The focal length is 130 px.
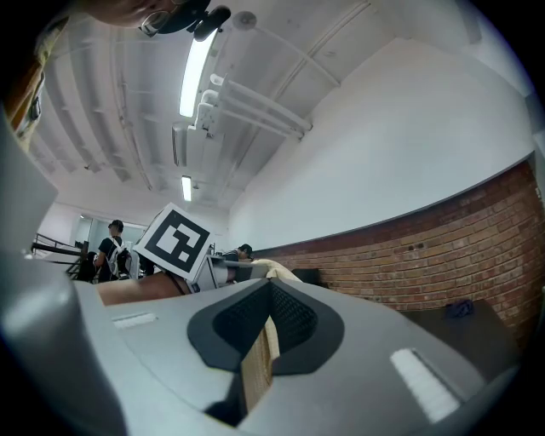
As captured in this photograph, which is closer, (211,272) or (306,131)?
(211,272)

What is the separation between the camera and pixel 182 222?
12.8cm

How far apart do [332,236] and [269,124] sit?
5.139 feet

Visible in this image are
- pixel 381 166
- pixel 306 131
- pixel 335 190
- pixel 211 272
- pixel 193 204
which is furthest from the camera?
pixel 193 204

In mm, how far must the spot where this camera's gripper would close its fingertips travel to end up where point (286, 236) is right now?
1601

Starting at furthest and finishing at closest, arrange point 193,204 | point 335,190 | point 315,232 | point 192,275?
point 193,204, point 315,232, point 335,190, point 192,275

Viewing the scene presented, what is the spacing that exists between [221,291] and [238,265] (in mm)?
95

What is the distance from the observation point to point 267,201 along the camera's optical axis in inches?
88.18

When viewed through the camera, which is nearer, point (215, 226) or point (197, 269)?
point (197, 269)

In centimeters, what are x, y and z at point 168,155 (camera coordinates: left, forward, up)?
(240.6, 231.2, 139.9)

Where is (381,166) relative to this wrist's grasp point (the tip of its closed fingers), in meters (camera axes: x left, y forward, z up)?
(-0.834, 0.671, 0.434)

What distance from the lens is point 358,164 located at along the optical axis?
0.947 metres

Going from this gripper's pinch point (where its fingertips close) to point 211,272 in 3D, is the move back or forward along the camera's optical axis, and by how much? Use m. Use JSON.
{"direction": "forward", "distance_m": 0.028}

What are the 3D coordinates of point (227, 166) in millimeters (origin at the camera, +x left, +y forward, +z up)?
(1008, 2685, 1113)

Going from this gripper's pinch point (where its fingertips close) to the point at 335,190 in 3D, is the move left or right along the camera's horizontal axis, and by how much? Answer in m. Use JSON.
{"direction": "right", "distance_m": 0.600}

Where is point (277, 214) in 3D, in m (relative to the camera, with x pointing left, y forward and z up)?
(-0.065, 1.941, 0.031)

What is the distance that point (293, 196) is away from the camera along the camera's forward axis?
1.667 m

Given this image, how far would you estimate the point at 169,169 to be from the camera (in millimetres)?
2716

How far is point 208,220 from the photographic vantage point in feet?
13.474

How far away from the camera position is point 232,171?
8.952ft

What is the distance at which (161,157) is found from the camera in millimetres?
2347

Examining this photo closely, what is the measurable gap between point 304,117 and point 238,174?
1.829 m

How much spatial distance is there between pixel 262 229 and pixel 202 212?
2.921 m

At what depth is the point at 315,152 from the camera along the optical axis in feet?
4.554

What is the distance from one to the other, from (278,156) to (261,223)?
1237mm

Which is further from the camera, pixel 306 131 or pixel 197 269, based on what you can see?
pixel 306 131

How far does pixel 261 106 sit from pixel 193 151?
46.58 inches
